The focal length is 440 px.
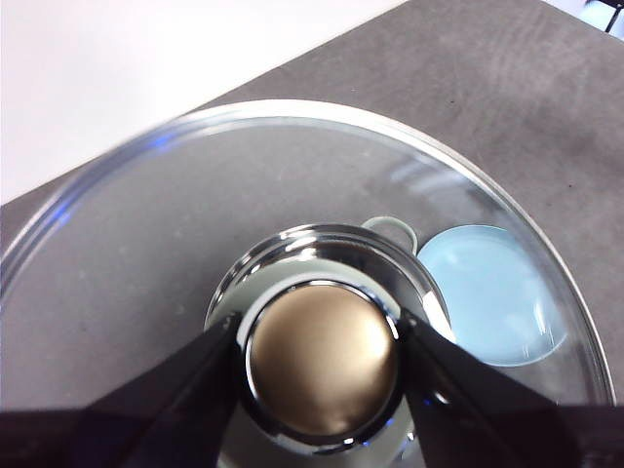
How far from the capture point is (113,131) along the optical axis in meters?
0.763

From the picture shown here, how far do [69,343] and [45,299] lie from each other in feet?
0.277

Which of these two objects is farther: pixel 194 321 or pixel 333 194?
pixel 333 194

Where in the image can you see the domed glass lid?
(146, 245)

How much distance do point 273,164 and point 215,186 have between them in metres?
0.100

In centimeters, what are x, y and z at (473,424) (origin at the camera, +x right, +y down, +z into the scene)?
(2.8, 3.4, 8.0)

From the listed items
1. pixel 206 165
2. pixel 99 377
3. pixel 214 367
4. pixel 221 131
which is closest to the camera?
pixel 214 367

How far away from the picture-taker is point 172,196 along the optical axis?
2.321ft

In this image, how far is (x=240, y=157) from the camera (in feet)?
2.439

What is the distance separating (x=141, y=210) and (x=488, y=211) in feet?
1.952

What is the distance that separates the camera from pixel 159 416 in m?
0.077

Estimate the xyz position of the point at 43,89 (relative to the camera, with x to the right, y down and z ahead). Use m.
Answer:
(-0.400, -0.211, 0.645)

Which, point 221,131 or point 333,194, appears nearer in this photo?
point 221,131

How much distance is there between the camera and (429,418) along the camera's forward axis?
10.2cm

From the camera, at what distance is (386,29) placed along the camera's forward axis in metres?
0.936

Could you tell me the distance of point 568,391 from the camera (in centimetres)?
48.4

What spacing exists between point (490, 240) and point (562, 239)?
4.15 inches

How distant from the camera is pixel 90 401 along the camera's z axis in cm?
54.2
